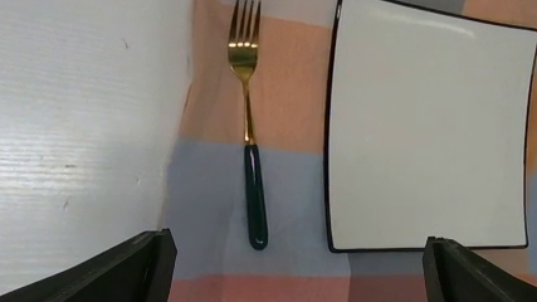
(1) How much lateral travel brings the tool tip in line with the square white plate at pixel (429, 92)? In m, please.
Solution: 0.105 right
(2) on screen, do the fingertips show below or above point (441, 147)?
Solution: below
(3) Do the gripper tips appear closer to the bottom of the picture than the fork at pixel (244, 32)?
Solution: yes
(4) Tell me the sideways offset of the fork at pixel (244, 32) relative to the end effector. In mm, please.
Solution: 47 left
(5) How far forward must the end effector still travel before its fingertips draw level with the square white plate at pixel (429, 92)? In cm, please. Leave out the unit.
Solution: 26.4
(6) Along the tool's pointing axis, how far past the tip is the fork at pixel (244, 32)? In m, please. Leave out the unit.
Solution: 0.232
